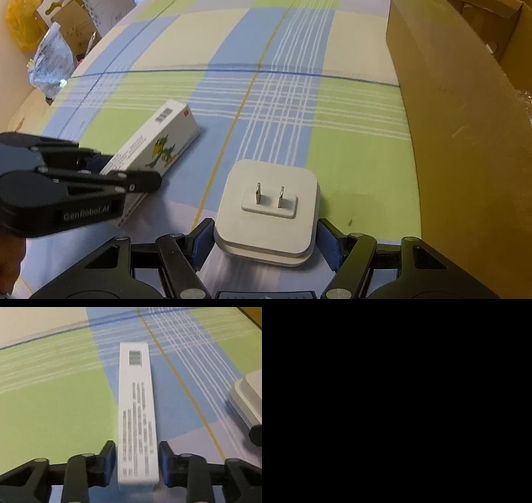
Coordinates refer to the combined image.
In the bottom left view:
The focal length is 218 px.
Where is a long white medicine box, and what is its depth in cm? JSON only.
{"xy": [138, 411], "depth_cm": 14.5}
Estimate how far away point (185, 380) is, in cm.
22.2
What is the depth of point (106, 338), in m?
0.252
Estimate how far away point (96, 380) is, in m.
0.217
